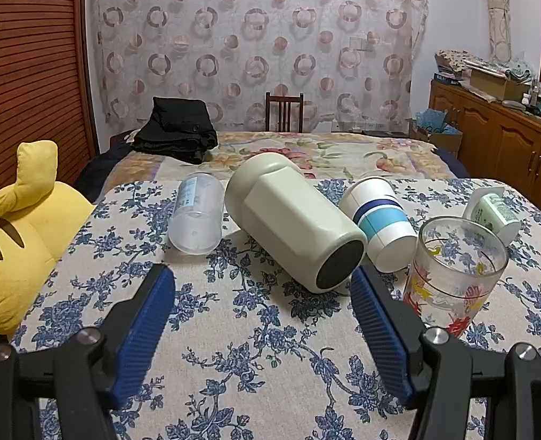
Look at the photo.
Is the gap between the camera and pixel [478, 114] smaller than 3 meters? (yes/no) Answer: Yes
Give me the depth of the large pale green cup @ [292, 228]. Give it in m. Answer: 0.274 meters
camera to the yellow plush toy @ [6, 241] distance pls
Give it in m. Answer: 0.456 meters
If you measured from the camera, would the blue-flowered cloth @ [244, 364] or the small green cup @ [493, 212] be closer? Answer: The blue-flowered cloth
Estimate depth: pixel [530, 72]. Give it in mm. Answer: 1314 millimeters
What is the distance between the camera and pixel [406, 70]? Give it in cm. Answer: 193.7 centimeters
